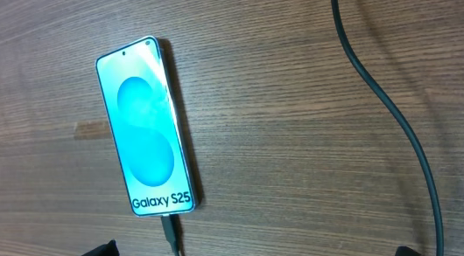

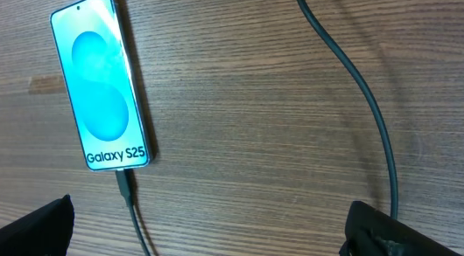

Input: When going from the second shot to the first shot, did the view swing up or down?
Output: Up.
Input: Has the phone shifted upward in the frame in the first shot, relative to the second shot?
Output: No.
